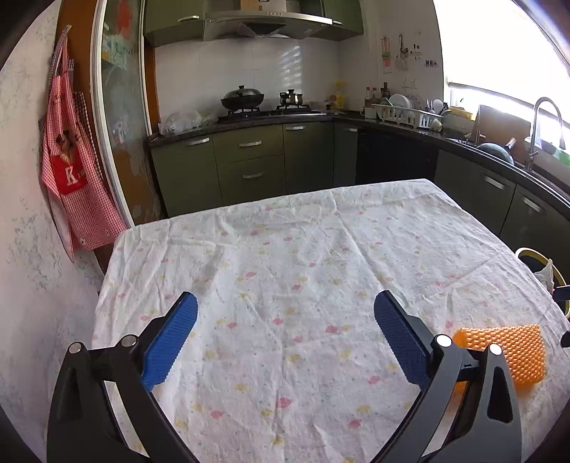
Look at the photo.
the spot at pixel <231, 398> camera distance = 5in
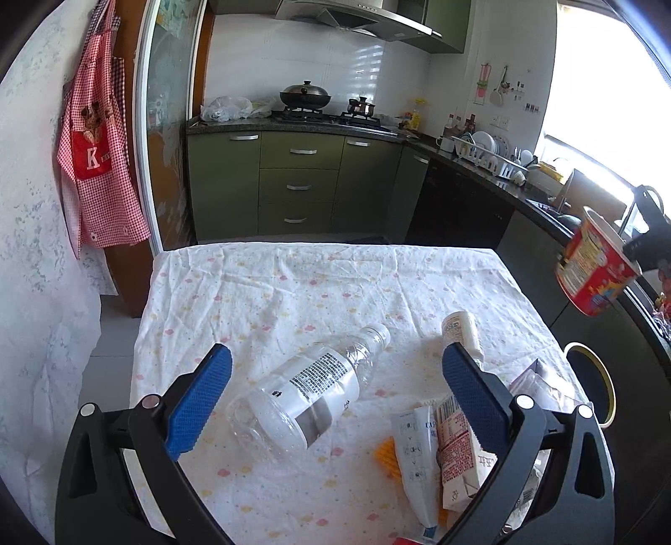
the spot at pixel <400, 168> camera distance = 60in
